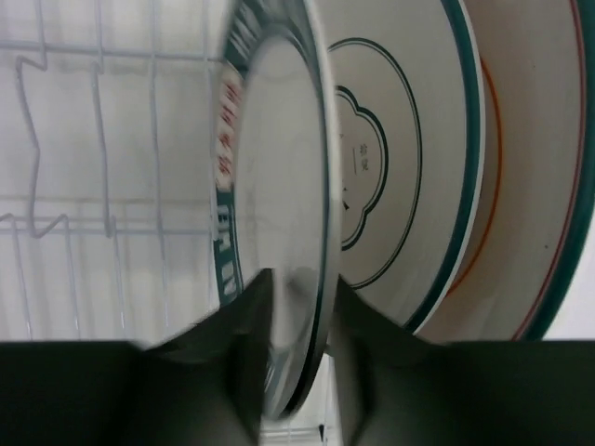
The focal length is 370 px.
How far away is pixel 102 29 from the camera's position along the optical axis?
229mm

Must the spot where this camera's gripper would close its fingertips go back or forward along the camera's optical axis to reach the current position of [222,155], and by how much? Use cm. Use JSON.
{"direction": "forward", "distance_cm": 9.4}

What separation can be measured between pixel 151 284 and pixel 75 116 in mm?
127

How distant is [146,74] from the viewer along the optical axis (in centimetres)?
23.9

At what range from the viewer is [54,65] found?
230 mm

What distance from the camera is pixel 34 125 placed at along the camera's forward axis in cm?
23.7

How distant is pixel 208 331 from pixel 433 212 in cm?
8.2

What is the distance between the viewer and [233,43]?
0.197m

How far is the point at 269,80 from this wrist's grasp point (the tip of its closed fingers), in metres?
0.094

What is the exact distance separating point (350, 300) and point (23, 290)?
26.7cm

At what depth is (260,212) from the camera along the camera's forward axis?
190 millimetres

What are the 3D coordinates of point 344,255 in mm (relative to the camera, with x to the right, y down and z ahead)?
(19, 14, 174)

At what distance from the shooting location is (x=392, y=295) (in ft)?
0.468

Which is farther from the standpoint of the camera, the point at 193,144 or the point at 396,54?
the point at 193,144

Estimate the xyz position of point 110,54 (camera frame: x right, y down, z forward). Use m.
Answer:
(-0.125, -0.112, 0.233)

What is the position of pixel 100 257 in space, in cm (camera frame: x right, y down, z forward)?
(-14.8, 2.2, 26.4)

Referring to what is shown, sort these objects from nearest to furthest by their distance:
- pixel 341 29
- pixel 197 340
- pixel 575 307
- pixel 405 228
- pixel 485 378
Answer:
pixel 485 378
pixel 197 340
pixel 405 228
pixel 341 29
pixel 575 307

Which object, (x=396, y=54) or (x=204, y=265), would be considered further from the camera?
(x=204, y=265)

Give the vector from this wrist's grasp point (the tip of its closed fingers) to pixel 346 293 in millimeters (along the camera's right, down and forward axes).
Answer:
(16, -1, -33)

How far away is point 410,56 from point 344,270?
0.095 metres

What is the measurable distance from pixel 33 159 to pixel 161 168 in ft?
0.271

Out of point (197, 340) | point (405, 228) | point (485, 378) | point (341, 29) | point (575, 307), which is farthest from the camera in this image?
point (575, 307)

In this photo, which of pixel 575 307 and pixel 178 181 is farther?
pixel 575 307

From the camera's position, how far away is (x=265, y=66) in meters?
0.172

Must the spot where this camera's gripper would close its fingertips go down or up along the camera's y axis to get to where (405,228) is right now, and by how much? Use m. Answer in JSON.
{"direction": "up", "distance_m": 0.021}

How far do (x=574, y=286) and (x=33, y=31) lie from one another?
46.0 cm

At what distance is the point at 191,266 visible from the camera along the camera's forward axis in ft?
0.901
